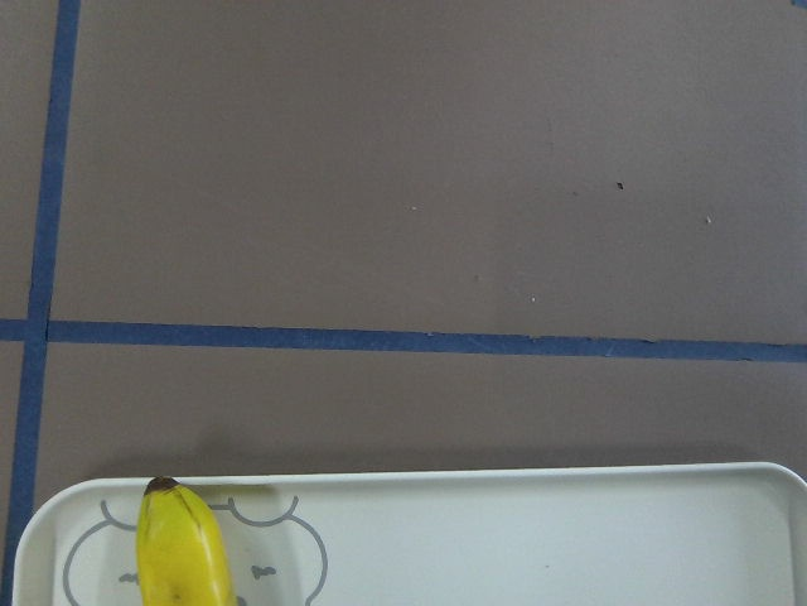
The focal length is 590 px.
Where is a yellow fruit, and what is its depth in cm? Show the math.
Pixel: (183, 568)
Edge pixels: (136, 541), (222, 541)
Size in pixels = 222 − 136 = 86 px
True size ≈ 3.3 cm
Distance from the camera = focal length × true size / size in pixels = 590 × 3.3 / 86 = 22.6 cm
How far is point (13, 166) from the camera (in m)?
0.27
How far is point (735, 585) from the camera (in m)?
0.30
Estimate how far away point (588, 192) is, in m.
0.31
